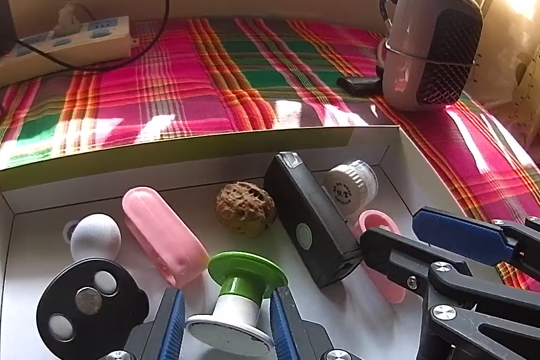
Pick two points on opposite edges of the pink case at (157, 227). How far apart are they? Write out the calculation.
True size: about 4.8 cm
Edge pixels: (129, 190), (195, 277)
Apparent size = sqrt((195 - 129)^2 + (277 - 190)^2) = 109 px
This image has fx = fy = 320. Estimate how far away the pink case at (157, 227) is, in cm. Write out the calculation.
Distance from the camera = focal length * true size / apparent size = 320 * 4.8 / 109 = 14.1 cm
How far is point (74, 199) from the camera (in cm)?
16.2
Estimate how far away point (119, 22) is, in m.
0.296
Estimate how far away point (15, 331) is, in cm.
11.9
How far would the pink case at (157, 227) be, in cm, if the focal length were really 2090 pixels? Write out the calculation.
Distance from the camera = focal length * true size / apparent size = 2090 * 4.8 / 109 = 92.0 cm
